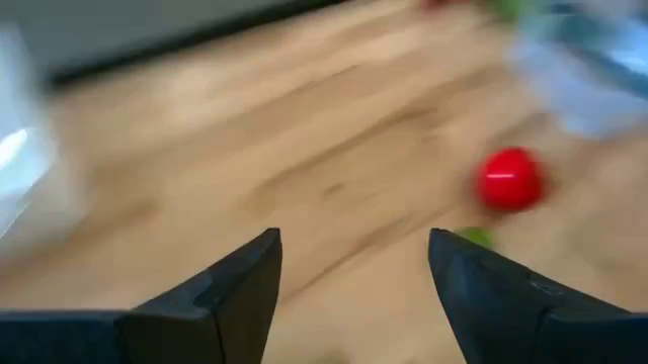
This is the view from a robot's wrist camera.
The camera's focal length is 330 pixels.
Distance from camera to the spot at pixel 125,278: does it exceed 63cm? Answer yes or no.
No.

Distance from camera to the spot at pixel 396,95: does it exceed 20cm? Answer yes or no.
Yes.

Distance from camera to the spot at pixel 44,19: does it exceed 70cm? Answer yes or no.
No.

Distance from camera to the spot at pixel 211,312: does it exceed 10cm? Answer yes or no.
No.

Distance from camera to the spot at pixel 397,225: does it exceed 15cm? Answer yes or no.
Yes.

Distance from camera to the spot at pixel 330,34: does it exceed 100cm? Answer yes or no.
No.

